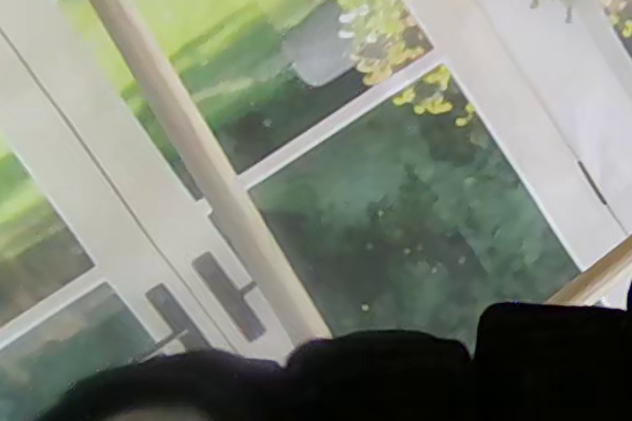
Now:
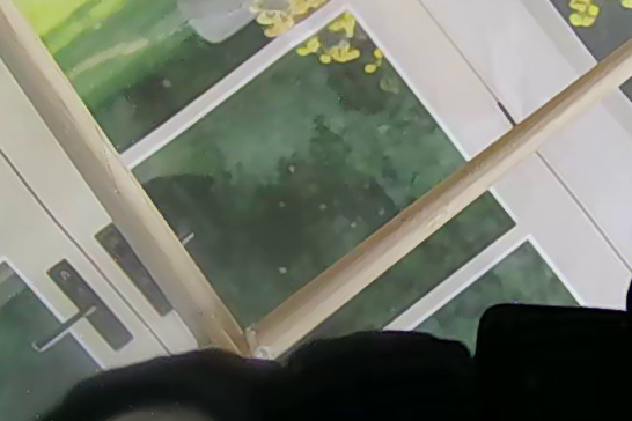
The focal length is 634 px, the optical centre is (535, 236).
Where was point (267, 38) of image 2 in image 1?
[365, 86]
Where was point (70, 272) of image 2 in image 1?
[166, 295]
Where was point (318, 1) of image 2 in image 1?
[416, 53]
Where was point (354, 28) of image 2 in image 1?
[448, 81]
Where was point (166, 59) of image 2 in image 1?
[267, 99]
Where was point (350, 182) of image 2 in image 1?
[434, 229]
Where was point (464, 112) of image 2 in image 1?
[546, 170]
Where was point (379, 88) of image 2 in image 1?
[468, 141]
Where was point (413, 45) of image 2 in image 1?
[503, 101]
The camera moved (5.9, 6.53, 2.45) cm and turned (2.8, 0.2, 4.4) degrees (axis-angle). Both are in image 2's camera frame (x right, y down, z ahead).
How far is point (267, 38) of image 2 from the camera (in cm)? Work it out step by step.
Match in image 1: (365, 86)
Lens distortion: small
Without the rotation = (365, 86) rotated by (-2.8, -0.2, -4.4) degrees = (355, 132)
Shift in y = 132 − 38 = 94 px
Pixels from centre = 132 − 236 = -104 px
Depth = (focal length × move down − pixels from centre × move ahead) ÷ shift = (634 × 6.53 − (-104) × 2.45) ÷ 94 = (4140.02 − (-254.8)) ÷ 94 = 4394.82 ÷ 94 = 46.8 cm
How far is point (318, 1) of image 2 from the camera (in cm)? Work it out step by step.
Match in image 1: (416, 53)
Lens distortion: small
Without the rotation = (416, 53) rotated by (-2.8, -0.2, -4.4) degrees = (403, 96)
Shift in y = 96 − 1 = 95 px
Pixels from centre = 96 − 236 = -140 px
Depth = (focal length × move down − pixels from centre × move ahead) ÷ shift = (634 × 6.53 − (-140) × 2.45) ÷ 95 = (4140.02 − (-343)) ÷ 95 = 4483.02 ÷ 95 = 47.2 cm
